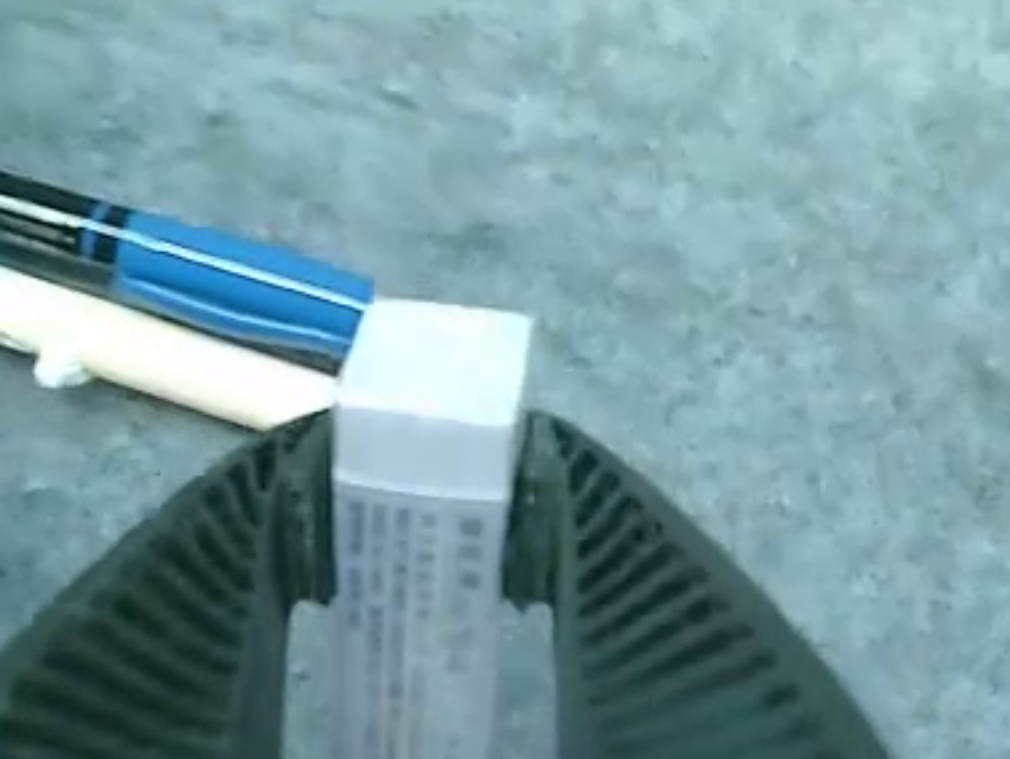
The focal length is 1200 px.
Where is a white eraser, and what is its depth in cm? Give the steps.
Location: (420, 570)
Opposite edges: (339, 575), (501, 590)
Span in pixels = sqrt((501 - 339)**2 + (590 - 575)**2) = 163 px
Actual span ~ 1.6 cm
Distance = focal length * actual span / span in pixels = 1200 * 1.6 / 163 = 11.8 cm
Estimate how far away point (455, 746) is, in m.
0.129
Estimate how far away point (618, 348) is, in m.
0.200
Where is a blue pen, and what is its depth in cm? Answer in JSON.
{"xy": [9, 223], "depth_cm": 19.0}
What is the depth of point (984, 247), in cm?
19.7
